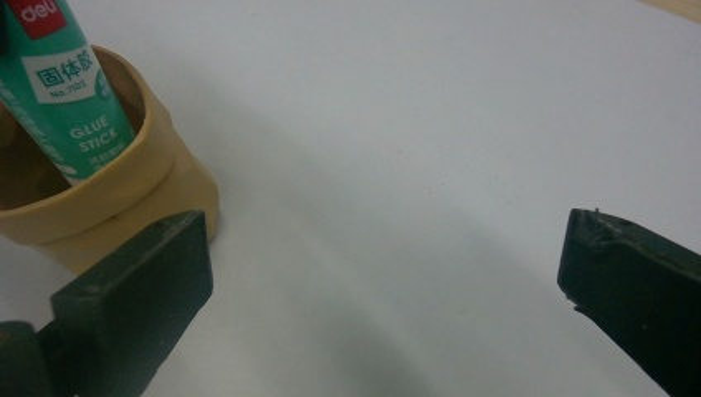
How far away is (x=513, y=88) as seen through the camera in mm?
234

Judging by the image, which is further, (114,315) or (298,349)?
(298,349)

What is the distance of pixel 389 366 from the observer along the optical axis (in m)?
0.15

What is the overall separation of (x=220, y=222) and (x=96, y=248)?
70 millimetres

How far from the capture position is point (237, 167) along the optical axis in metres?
0.20

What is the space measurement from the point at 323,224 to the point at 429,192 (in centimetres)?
5.9

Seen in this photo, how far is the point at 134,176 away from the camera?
0.11 meters

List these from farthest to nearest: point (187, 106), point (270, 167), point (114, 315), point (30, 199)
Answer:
1. point (187, 106)
2. point (270, 167)
3. point (30, 199)
4. point (114, 315)

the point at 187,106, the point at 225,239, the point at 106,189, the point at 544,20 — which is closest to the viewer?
the point at 106,189

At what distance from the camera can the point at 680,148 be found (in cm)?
20.7

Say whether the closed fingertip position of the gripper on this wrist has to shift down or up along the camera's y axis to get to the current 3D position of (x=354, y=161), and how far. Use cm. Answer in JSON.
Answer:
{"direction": "up", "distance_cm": 2.7}

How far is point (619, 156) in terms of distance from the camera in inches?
8.06

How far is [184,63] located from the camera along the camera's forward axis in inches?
9.81

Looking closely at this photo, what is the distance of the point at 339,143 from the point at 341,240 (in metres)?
0.06

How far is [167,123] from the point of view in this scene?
12.9cm

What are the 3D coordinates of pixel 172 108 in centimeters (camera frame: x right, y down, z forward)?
(-11.2, -5.7, 22.6)

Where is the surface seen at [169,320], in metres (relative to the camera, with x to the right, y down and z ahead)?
(-0.036, 0.025, 0.072)

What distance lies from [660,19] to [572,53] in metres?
0.09

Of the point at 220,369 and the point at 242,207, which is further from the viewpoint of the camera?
the point at 242,207

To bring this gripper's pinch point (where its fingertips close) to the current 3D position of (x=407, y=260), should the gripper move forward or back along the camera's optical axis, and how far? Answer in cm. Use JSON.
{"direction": "forward", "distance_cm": 6.0}

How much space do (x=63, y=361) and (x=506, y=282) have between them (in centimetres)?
16.3

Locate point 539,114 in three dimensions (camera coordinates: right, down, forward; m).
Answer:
(0.118, -0.051, 0.222)

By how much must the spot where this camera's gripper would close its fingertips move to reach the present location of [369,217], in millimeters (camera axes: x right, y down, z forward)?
(1, 4, 72)

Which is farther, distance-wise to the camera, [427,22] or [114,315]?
[427,22]

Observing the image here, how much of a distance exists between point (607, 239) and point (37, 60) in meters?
0.14

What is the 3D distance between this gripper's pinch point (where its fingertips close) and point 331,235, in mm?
70

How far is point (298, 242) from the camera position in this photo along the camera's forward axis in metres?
0.18
